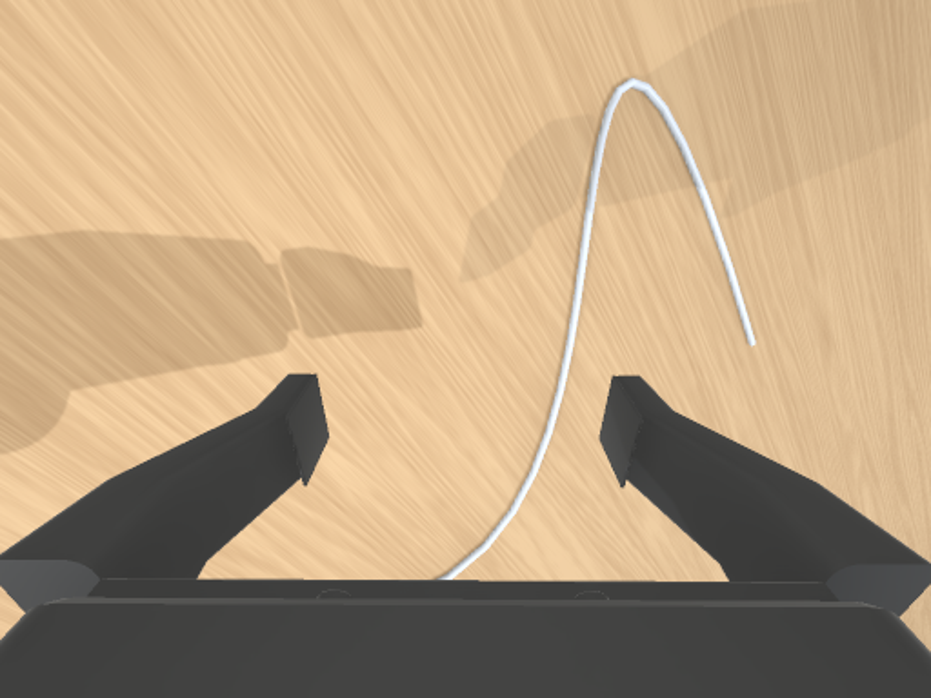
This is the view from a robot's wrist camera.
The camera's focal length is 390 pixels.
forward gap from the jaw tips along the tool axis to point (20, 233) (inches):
1.2
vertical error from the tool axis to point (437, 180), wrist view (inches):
2.1 up
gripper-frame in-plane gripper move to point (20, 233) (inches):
5.4 left, then 1.7 up
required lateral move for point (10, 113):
left
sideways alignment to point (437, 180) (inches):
0.5 left
